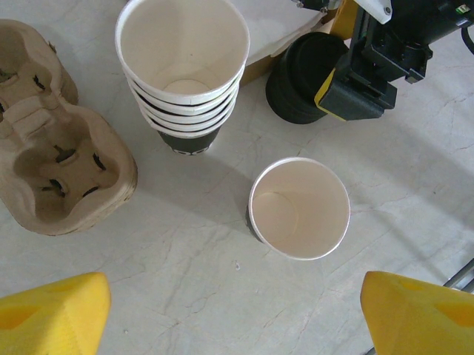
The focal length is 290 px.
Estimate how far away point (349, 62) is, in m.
0.229
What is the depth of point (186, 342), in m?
0.311
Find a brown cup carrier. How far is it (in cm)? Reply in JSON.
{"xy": [68, 169], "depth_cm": 29.7}
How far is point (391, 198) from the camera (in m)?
0.376
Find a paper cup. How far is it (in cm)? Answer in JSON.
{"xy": [183, 48], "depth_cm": 25.4}
